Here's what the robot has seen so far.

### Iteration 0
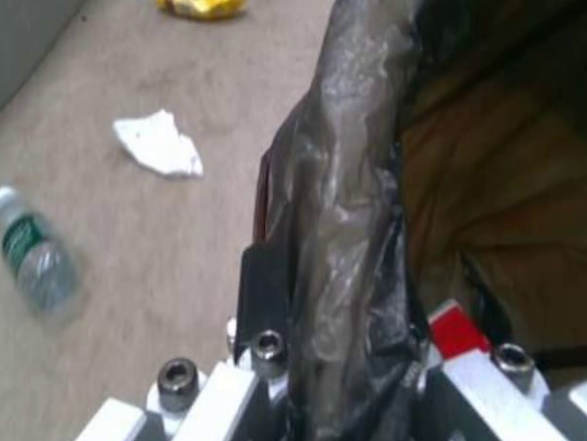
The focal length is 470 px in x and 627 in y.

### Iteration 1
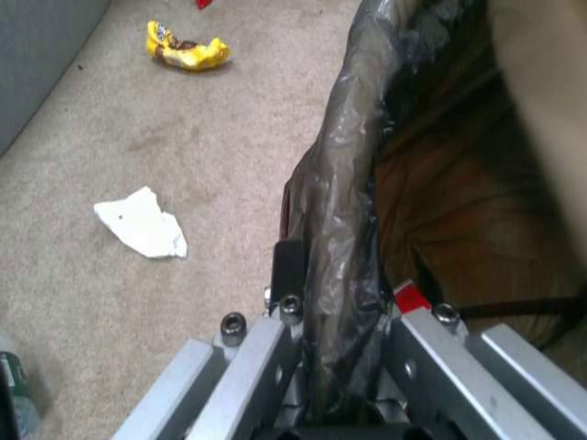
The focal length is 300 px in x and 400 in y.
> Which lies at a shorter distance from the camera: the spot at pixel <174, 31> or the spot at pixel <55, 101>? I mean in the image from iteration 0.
the spot at pixel <55, 101>
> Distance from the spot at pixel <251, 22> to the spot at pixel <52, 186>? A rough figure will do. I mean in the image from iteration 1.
0.54 metres
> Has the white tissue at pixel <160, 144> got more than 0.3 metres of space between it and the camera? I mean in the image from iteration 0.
yes
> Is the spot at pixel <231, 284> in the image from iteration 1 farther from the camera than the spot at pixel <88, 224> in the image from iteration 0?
no
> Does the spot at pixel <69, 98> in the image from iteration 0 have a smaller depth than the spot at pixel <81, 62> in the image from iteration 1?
no
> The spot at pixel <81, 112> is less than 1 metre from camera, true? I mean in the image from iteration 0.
yes
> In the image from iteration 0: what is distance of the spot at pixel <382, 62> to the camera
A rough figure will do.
0.12 metres
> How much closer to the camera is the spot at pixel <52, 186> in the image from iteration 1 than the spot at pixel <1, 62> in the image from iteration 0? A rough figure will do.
0.21 metres
